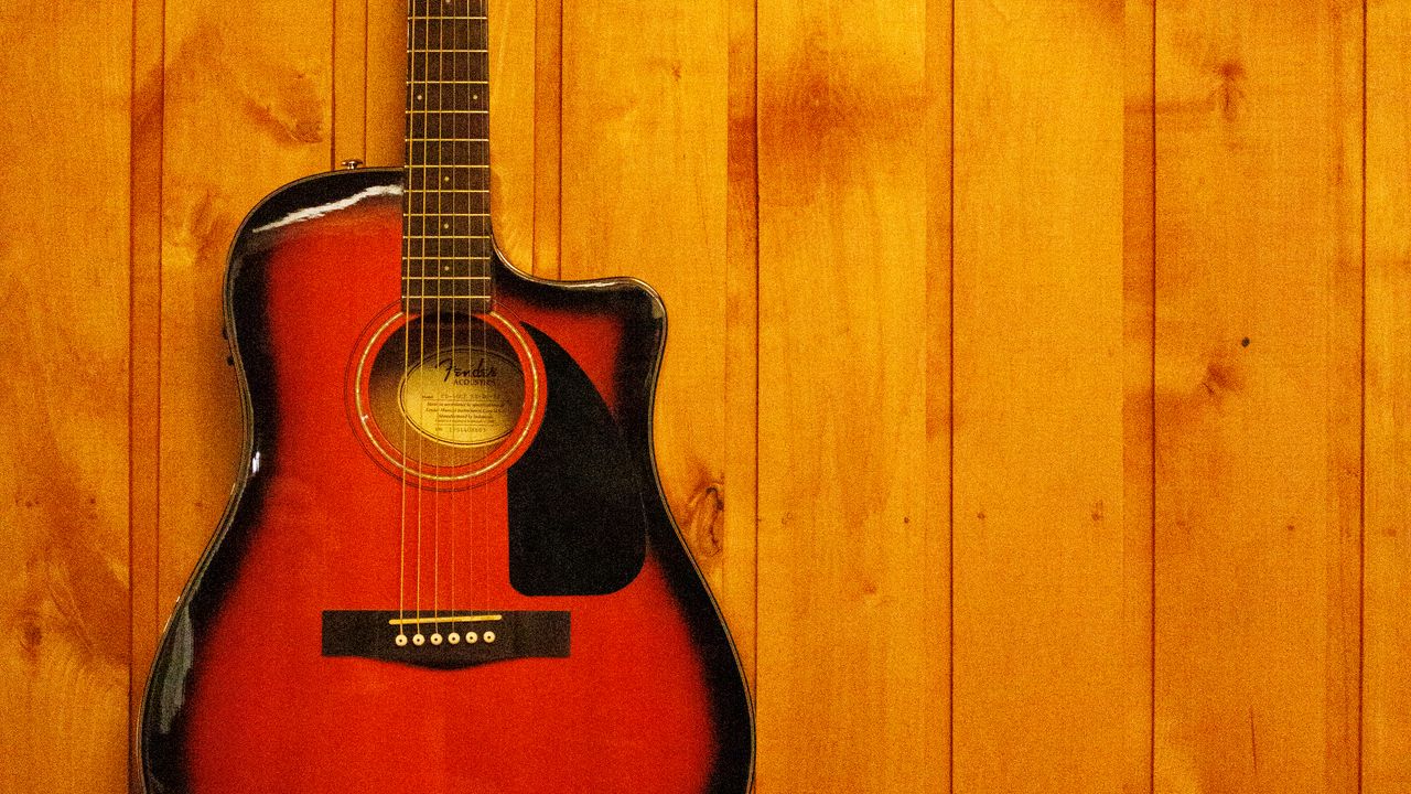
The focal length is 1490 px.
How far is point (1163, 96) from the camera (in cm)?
109.0
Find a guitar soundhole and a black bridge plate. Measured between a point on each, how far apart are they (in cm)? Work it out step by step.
Guitar soundhole: at (447, 395), depth ≈ 99.0 cm
Black bridge plate: at (444, 653), depth ≈ 95.4 cm
Gap in the image plane ≈ 16.6 cm
Depth gap = 99.0 − 95.4 = 3.6 cm
Straight-line distance = √(gap in the image plane² + depth gap²) = √(16.6² + 3.6²) = 17.0 cm
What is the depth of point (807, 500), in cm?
107.9
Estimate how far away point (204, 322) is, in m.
1.072
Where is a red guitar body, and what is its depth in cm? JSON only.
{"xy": [454, 547], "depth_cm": 96.4}
